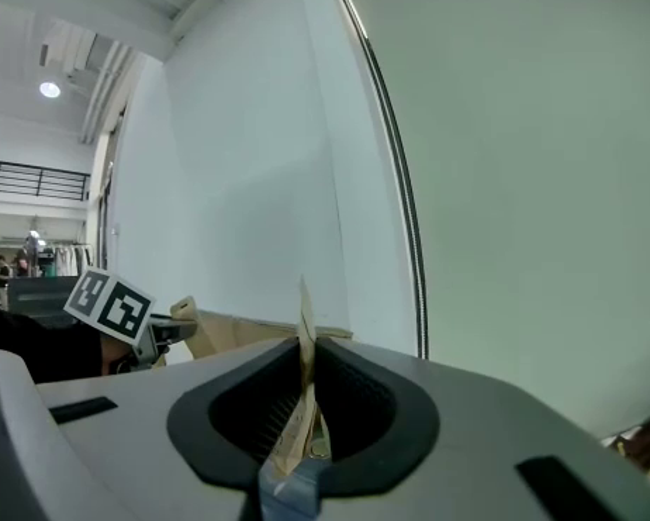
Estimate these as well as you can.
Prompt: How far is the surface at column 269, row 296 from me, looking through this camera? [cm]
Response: 50.9 centimetres

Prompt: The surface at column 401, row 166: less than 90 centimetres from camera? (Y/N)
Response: Y

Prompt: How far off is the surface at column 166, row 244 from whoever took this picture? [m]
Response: 0.786 metres

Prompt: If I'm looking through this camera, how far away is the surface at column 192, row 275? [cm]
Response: 68.2 centimetres

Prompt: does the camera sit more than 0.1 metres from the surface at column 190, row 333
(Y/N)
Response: Y

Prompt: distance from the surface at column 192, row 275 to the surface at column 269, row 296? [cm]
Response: 37.8 centimetres

